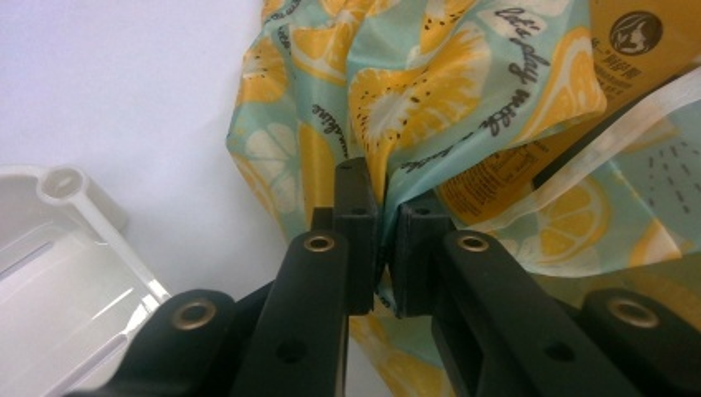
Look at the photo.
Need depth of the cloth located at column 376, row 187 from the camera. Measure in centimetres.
9.4 centimetres
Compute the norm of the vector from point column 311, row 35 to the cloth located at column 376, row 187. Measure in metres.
0.066 metres
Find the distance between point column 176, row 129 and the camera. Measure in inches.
7.5 inches
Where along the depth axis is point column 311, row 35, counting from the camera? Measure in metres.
0.125 metres
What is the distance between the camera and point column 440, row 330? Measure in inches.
3.0 inches
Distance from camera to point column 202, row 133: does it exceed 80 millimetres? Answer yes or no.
yes
